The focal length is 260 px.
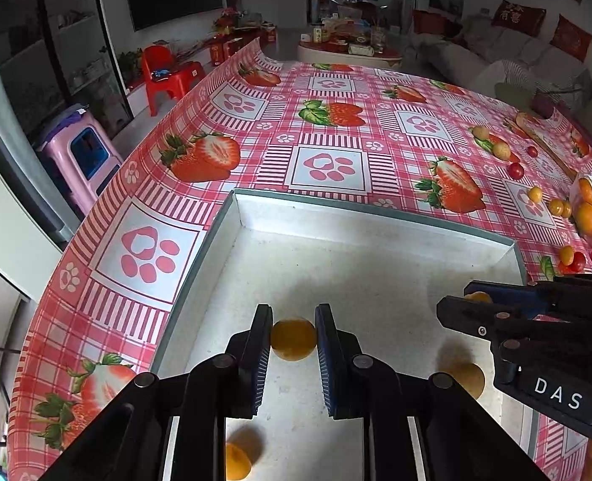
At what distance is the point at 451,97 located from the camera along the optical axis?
38.1cm

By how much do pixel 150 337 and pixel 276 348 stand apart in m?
0.091

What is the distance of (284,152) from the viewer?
0.251 meters

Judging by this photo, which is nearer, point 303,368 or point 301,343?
point 301,343

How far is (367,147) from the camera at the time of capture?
0.257 metres

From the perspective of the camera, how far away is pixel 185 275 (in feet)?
0.551

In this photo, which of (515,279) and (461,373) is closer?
(461,373)

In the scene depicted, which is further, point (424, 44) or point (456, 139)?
point (424, 44)

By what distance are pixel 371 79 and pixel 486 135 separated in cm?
23.7

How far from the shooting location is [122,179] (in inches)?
6.16

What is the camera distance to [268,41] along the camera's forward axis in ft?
9.324

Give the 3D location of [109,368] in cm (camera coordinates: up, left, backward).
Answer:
(-8.0, 11.7, -11.8)

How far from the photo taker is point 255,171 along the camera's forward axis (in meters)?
0.234

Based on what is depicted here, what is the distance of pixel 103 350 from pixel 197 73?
196.5 cm

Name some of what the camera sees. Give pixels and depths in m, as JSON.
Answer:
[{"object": "pink stool", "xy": [84, 154], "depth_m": 0.873}, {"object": "orange fruit", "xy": [293, 339], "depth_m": 0.104}, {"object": "white tray", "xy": [333, 218], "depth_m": 0.165}]

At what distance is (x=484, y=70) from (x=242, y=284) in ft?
6.029

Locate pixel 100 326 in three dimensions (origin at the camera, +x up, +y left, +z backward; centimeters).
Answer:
(-5.5, 12.6, -12.7)

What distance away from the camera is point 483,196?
0.215 meters
